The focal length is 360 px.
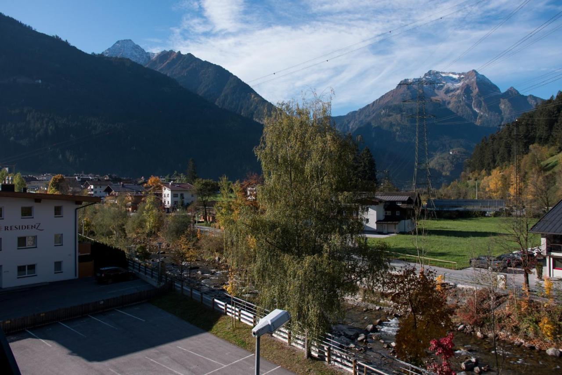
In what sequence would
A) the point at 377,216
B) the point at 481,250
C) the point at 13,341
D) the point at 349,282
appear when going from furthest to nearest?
the point at 377,216, the point at 481,250, the point at 13,341, the point at 349,282

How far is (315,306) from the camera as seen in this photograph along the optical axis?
14.6 meters

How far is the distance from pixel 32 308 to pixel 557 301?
32652 millimetres

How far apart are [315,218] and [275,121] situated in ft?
17.4

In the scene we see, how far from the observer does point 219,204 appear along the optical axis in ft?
155

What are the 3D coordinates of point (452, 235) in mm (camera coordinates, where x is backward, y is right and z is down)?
(-53438, 25194, 7014)

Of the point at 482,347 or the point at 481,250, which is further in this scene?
the point at 481,250

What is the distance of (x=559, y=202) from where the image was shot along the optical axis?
31.1m

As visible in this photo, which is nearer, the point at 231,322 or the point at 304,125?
the point at 304,125

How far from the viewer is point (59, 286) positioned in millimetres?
28344

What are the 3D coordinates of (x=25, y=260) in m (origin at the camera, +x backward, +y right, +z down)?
(-28.27, -19.79, 5.62)

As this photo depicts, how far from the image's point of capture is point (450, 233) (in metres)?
55.8

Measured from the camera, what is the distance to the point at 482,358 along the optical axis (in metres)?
19.8

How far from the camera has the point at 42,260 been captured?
29.1m

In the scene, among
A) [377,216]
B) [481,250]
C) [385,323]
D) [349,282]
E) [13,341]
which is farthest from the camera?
[377,216]

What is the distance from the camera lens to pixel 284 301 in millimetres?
15883

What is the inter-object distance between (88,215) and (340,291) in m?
53.8

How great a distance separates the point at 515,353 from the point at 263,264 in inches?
613

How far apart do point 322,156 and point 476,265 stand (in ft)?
70.3

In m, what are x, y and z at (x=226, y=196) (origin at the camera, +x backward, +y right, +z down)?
(-50.53, -7.52, 1.22)

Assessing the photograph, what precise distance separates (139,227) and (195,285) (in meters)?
25.5

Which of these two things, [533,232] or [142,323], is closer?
[142,323]

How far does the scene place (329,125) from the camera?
17109mm
